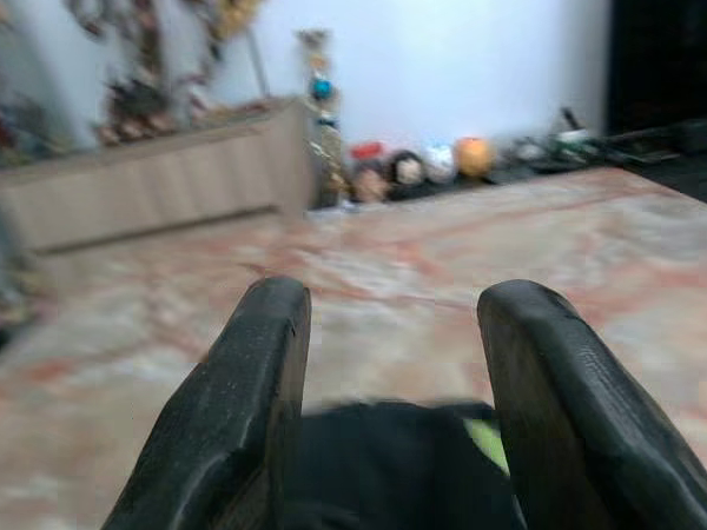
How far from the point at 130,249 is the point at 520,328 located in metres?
1.027

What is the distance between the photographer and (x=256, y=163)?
915 millimetres

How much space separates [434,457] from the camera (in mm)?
199

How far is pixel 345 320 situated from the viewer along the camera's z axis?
0.488m

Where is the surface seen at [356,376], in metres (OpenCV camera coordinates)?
(0.003, 0.094, 0.401)

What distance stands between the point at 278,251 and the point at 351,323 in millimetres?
268

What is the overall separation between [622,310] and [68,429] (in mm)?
497

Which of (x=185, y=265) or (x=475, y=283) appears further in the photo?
(x=185, y=265)

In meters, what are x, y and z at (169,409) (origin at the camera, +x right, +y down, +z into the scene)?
(-0.024, 0.019, 0.062)

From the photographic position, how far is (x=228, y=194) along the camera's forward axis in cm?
93.8

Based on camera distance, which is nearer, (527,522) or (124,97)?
(527,522)

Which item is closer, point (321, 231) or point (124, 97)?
point (321, 231)

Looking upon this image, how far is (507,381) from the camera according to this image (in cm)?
9.0

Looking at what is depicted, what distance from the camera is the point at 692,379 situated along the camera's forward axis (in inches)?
12.70

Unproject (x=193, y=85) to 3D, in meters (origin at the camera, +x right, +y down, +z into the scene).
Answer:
(-0.381, -0.431, 1.148)

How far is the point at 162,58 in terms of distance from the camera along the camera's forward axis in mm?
1120

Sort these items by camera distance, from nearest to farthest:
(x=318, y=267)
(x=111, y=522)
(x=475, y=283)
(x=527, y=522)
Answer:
(x=111, y=522) → (x=527, y=522) → (x=475, y=283) → (x=318, y=267)

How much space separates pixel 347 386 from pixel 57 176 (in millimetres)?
820

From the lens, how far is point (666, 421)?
0.060m

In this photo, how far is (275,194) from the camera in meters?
0.940

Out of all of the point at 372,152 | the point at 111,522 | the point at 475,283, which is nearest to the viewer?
the point at 111,522

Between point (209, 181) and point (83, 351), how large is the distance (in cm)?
46.5

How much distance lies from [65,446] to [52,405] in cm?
8.0
